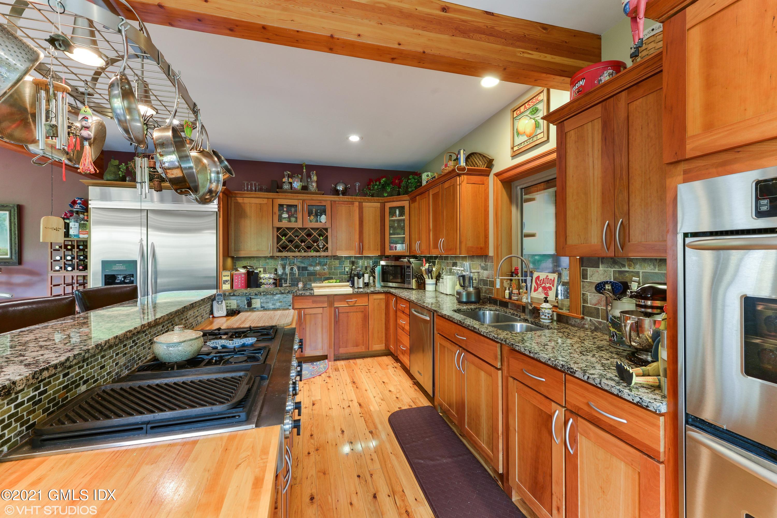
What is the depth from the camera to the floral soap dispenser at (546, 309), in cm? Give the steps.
Opposite edges: (546, 296), (546, 322)
True size parallel to the image plane: about 17.0 cm
Apparent size = 322 - 296 = 26 px
Focal length: about 300 px
Depth = focal length * true size / apparent size = 300 * 17.0 / 26 = 196.2 cm
